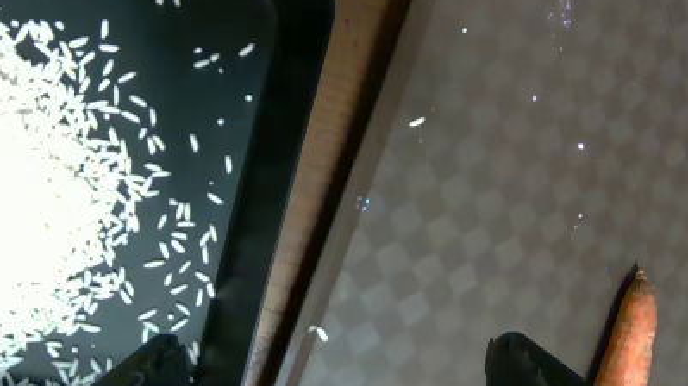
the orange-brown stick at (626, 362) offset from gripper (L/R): right 13.3 cm
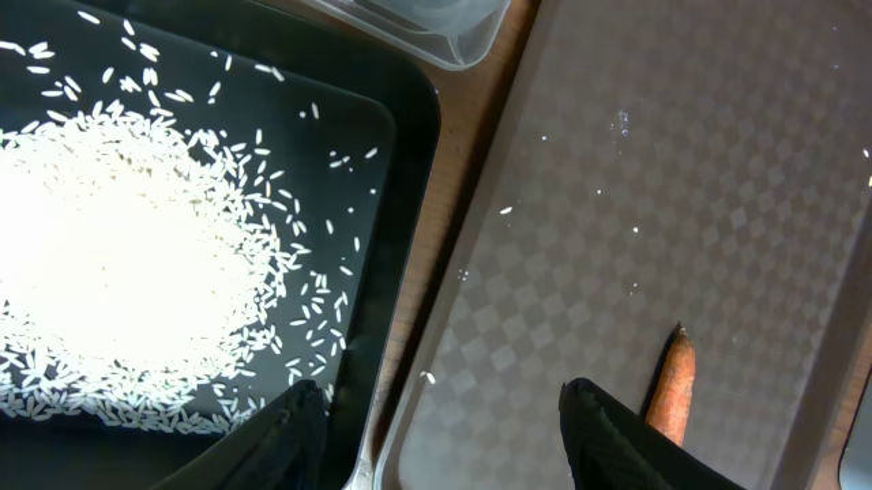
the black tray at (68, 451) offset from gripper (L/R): left 14.8 cm
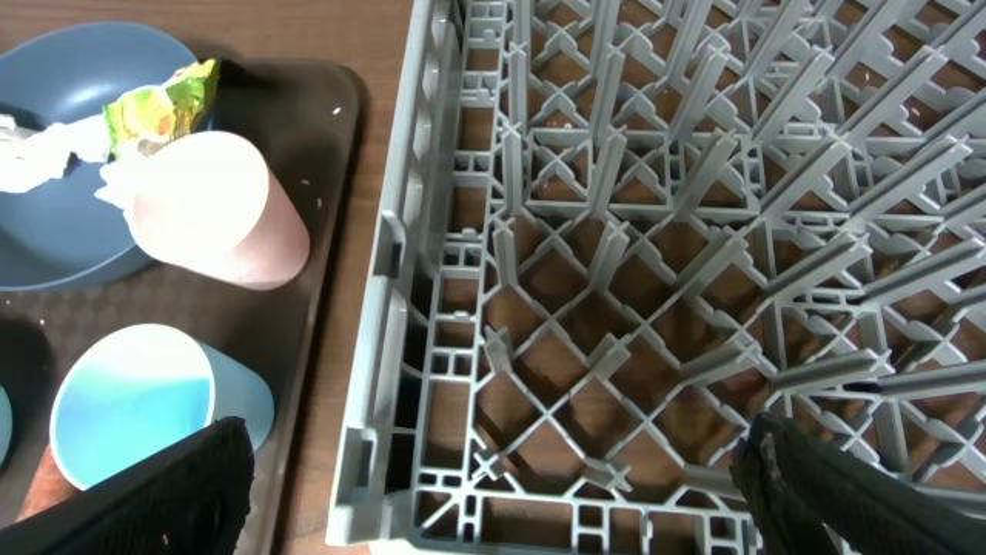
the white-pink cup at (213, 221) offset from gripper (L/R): left 15.5 cm
